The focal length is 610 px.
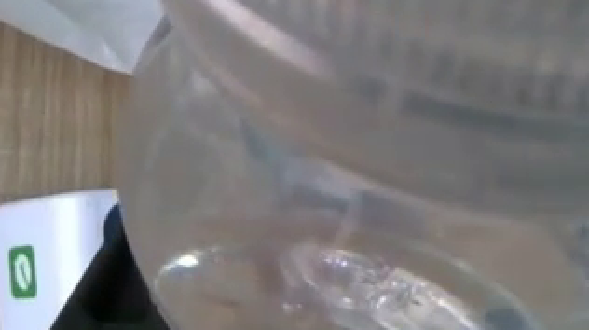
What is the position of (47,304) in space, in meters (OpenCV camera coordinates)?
(-0.081, 0.046, 0.201)

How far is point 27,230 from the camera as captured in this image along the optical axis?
209mm

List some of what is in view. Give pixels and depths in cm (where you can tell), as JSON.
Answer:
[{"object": "scanner", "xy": [45, 280], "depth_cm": 20.2}, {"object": "bottle", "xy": [457, 112]}]

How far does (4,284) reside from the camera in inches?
8.52

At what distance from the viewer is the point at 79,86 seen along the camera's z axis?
10.29 inches

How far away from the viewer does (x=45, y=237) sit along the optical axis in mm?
202

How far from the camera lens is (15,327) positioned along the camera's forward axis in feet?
0.69

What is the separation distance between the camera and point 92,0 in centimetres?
21.7

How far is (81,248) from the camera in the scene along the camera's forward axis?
0.20m

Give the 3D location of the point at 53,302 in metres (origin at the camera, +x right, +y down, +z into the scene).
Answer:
(-0.079, 0.045, 0.200)

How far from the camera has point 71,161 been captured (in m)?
0.25

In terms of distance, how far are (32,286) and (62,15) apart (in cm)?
9.1
